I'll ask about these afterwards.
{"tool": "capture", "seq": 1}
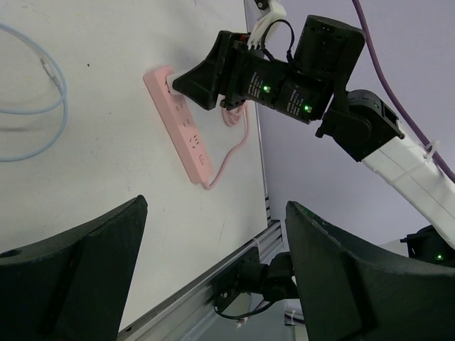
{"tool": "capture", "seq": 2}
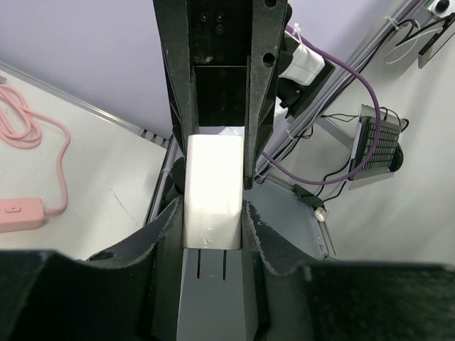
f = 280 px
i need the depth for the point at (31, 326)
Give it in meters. 0.029
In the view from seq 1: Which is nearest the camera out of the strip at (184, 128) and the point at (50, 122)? point at (50, 122)
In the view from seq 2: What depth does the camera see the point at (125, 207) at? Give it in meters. 0.559
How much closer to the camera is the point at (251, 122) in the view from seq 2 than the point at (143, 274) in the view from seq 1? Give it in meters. 0.229
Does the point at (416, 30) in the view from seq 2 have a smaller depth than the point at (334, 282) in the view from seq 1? No
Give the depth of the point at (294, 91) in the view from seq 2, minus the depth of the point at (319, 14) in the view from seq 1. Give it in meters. -0.210
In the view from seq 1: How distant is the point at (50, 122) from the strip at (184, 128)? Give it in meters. 0.200
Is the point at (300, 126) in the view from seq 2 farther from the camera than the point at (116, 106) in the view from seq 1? Yes
